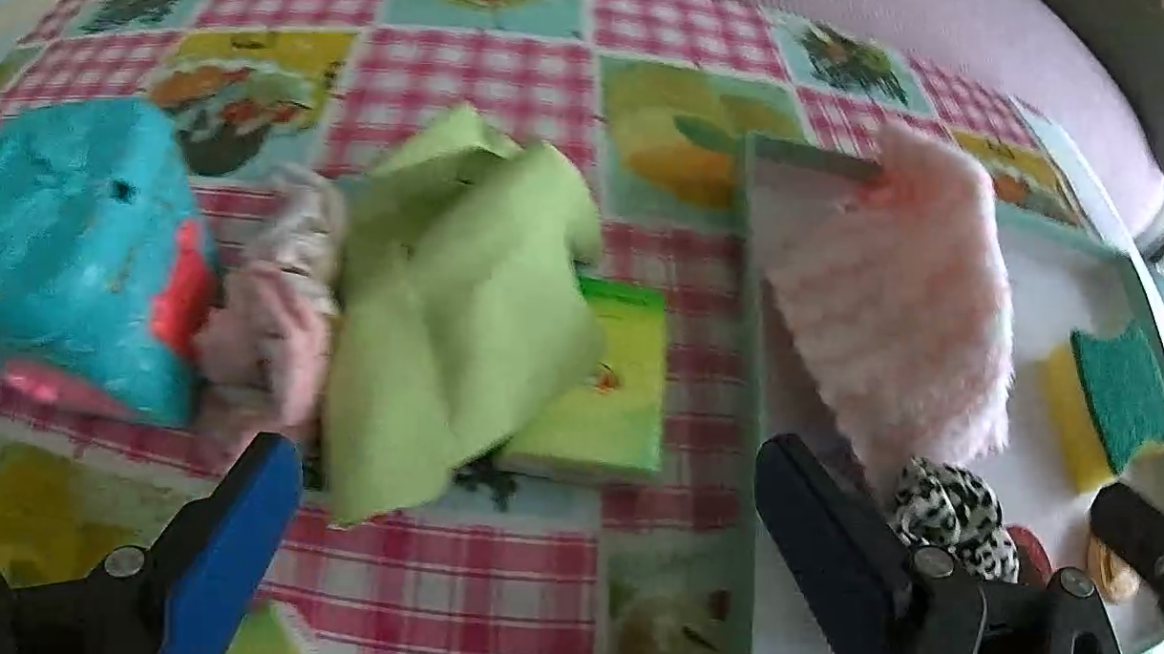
I'd like to know the width of the green cloth at pixel column 465, row 326.
77 mm
Say the depth of the green cloth at pixel column 465, row 326.
157 mm
